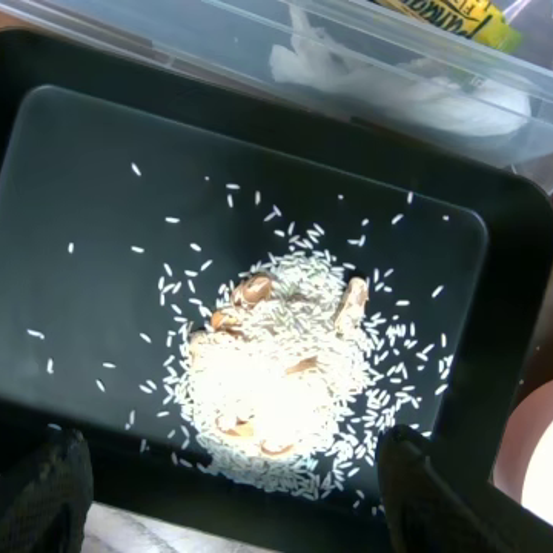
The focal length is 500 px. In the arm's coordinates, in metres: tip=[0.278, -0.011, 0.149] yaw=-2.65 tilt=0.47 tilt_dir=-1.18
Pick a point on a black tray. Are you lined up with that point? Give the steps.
Black tray: pixel (63, 114)
Spot straight below the gripper: (211, 350)
Gap right in the picture ≈ -0.074 m
Gap up in the picture ≈ 0.117 m
Picture right, in the arm's axes = (cos(yaw), sin(yaw)) = (cos(-2.65), sin(-2.65)) = (-0.882, -0.472)
Picture up, in the arm's axes = (-sin(yaw), cos(yaw)) = (0.472, -0.882)
Move = gap right × picture right + gap up × picture up = -0.074 × (-0.882, -0.472) + 0.117 × (0.472, -0.882) = (0.120, -0.068) m
Goal = tip + move = (0.278, -0.011) + (0.120, -0.068) = (0.398, -0.079) m
Distance to move = √(0.120² + (-0.068)²) = 0.138 m
Lined up (within 0.02 m)? 0.138 ≥ 0.02, so no
